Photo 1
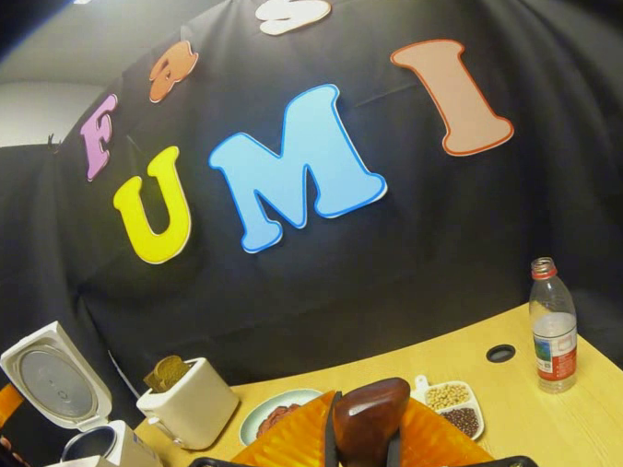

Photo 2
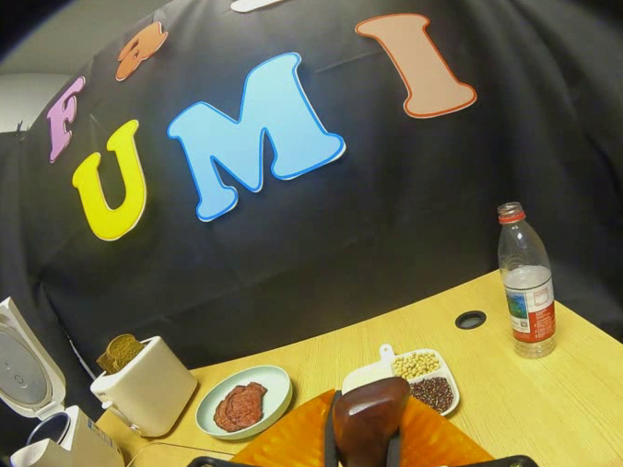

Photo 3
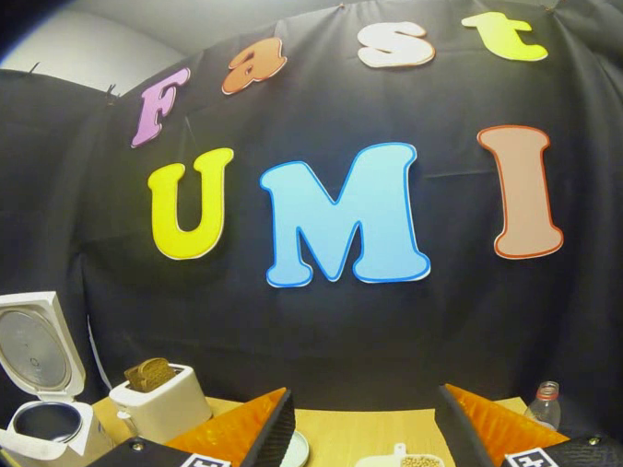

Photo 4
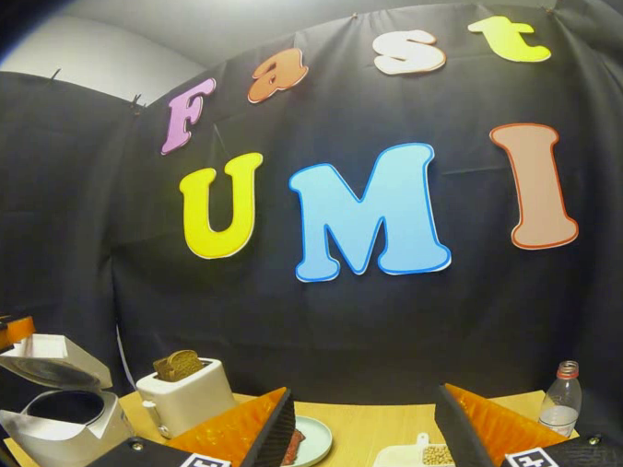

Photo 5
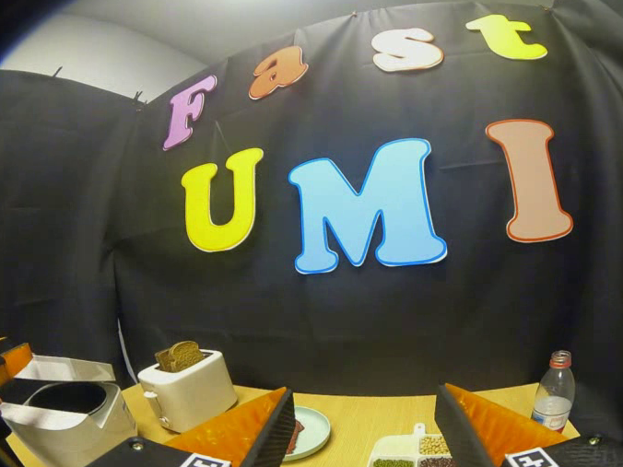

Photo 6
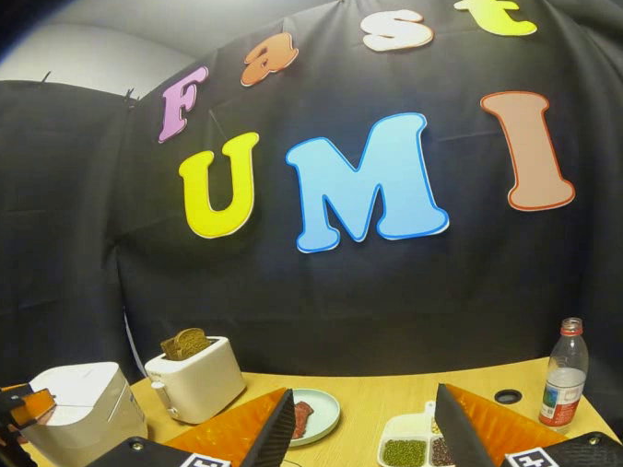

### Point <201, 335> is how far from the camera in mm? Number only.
605

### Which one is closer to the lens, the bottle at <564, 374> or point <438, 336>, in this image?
bottle at <564, 374>

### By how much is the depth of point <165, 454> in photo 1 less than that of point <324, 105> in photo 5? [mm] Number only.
267

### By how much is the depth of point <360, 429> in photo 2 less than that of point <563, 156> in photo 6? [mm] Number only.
329

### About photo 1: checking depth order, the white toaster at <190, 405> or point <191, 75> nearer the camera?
white toaster at <190, 405>

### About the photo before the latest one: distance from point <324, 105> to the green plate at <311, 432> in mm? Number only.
851

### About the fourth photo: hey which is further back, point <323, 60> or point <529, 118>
point <323, 60>

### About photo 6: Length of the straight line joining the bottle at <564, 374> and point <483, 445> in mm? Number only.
315

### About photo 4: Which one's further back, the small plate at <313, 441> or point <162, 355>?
point <162, 355>

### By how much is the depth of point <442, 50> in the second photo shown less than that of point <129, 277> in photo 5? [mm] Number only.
538

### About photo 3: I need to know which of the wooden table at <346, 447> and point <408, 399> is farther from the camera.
point <408, 399>

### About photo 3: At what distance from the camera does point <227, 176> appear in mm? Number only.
690

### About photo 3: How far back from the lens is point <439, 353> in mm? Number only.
487

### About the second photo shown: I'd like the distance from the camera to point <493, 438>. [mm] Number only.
184

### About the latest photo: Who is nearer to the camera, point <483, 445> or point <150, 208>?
point <483, 445>

